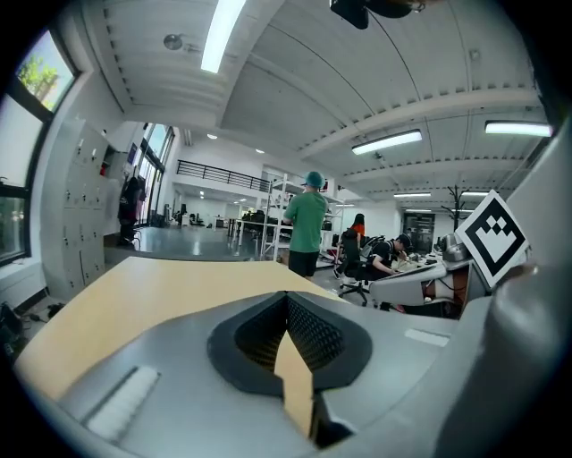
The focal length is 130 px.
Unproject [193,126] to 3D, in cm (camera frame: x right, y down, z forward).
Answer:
(-162.1, -175.7, 178.0)

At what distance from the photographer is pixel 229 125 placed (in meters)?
2.083

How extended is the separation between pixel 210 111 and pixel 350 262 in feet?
11.479

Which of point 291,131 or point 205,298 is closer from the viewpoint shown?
point 205,298

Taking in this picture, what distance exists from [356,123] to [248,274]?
2.583 metres

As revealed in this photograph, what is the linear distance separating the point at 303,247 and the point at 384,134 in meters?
2.476

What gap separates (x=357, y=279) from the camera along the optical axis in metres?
1.831

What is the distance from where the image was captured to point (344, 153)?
9.140 ft

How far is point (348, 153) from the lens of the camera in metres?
2.752

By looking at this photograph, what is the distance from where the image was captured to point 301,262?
146.2cm

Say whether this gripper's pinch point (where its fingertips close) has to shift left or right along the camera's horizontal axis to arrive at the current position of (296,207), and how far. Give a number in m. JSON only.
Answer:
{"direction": "right", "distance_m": 0.105}

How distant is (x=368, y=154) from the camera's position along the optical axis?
101.72 inches

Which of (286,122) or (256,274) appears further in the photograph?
(286,122)

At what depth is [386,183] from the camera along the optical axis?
3992 mm

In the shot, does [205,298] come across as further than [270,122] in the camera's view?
No

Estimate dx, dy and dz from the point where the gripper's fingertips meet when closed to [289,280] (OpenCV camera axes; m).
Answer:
(0.011, 0.240, 0.591)

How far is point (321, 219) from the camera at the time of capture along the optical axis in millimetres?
1504

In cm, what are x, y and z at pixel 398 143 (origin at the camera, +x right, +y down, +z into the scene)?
(174.6, -128.6, 154.0)

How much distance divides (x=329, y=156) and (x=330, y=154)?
0.132 meters

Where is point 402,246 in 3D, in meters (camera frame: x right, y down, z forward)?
(1.631, 0.283, 1.532)

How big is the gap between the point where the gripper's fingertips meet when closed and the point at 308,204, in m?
1.352

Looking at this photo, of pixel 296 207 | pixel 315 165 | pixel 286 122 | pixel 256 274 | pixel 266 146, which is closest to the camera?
pixel 256 274

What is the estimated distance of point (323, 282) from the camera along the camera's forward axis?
252.4 centimetres

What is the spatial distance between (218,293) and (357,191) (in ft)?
17.851

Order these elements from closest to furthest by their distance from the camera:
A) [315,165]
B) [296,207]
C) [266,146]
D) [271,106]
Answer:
[296,207] → [271,106] → [266,146] → [315,165]

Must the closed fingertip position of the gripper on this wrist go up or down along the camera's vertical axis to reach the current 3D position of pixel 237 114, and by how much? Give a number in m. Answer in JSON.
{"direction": "up", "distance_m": 1.995}

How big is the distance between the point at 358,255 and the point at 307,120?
242.6cm
